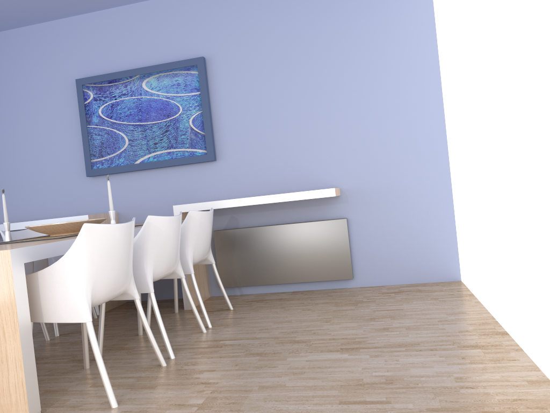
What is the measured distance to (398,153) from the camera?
3.87 m

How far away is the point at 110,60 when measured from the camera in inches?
172

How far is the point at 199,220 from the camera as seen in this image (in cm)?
329

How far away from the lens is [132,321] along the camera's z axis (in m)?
3.60

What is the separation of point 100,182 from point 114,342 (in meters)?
1.87

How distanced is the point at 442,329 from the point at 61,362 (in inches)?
85.3

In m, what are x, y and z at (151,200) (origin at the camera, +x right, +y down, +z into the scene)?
(-1.12, -0.06, 4.34)

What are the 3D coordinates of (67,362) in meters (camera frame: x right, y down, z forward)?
(-1.19, 0.90, 2.74)

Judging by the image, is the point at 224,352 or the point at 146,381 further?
the point at 224,352

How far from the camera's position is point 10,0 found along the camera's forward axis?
3993 millimetres

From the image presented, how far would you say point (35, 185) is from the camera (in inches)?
181

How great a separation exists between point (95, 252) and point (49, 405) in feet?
2.34

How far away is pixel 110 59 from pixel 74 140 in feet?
2.73

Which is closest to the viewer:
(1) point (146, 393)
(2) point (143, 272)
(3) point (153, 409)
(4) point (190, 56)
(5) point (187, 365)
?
(3) point (153, 409)

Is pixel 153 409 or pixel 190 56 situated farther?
pixel 190 56

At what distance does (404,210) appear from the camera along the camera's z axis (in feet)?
12.7

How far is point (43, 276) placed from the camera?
210 cm

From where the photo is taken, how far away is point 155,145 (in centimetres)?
424

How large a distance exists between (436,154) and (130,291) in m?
2.59

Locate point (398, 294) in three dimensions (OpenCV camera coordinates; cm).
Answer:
(92, 66, 354)

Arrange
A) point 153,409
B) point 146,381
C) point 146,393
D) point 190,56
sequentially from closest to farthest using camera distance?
point 153,409, point 146,393, point 146,381, point 190,56

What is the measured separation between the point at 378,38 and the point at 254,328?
2.49 meters

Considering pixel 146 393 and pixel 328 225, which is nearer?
pixel 146 393
